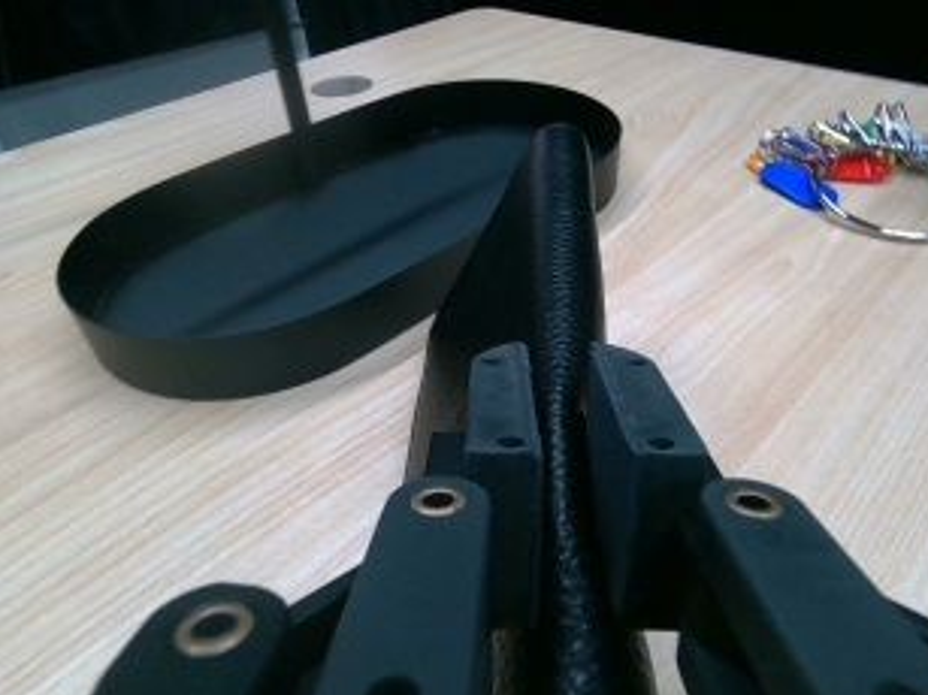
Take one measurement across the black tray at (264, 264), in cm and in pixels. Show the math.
Physical span ~ 27.6 cm
Edge pixels: (87, 337), (618, 135)
Apparent span = sqrt((618 - 87)**2 + (337 - 135)**2) = 568 px
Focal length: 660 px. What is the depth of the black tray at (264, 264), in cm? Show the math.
Depth = focal length * physical span / apparent span = 660 * 27.6 / 568 = 32.1 cm
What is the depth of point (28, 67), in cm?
148.8
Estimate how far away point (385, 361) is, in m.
0.264
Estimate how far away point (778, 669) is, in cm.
5.3
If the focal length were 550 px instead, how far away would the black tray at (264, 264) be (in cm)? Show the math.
Depth = focal length * physical span / apparent span = 550 * 27.6 / 568 = 26.7 cm
